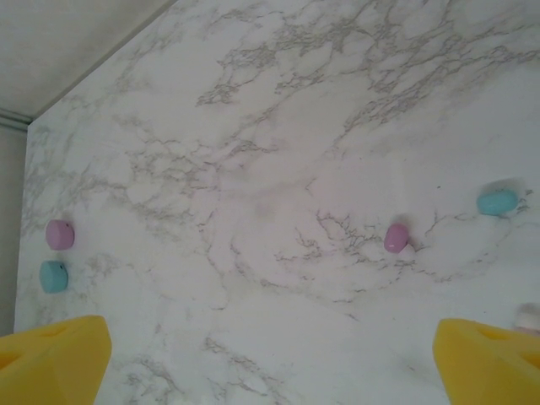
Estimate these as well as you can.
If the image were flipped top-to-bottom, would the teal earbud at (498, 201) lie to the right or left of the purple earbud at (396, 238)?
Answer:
right
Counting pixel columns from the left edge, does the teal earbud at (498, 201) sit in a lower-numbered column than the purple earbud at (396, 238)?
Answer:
no
